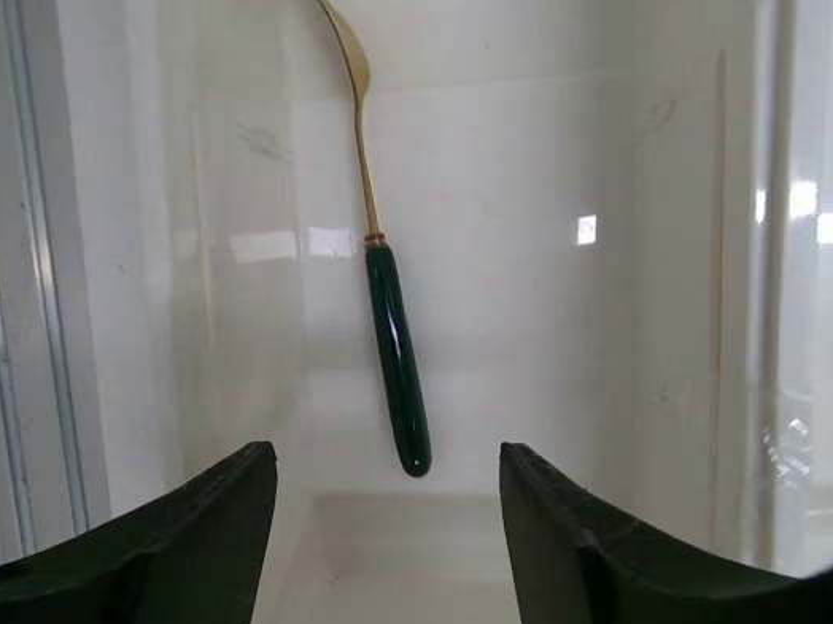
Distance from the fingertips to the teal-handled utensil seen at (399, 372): 7.5 centimeters.
